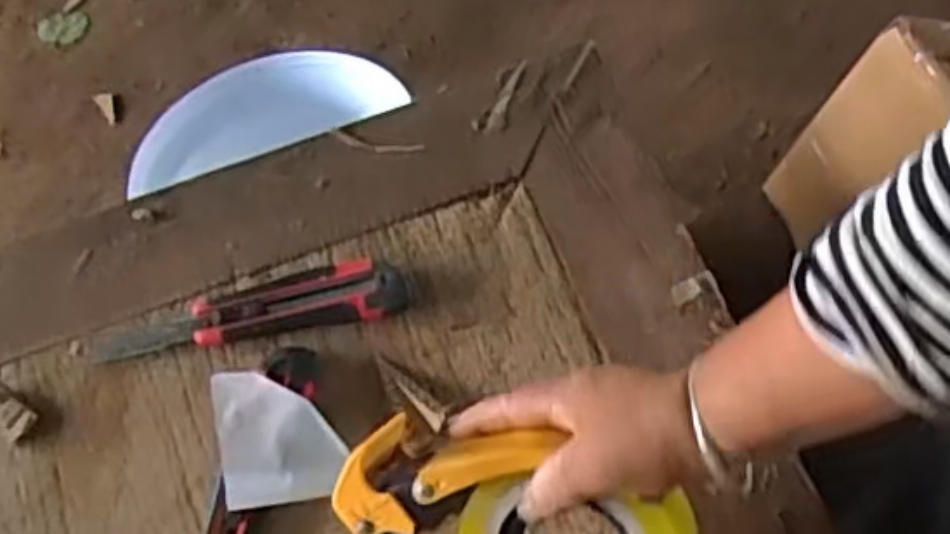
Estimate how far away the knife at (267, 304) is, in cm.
64.8
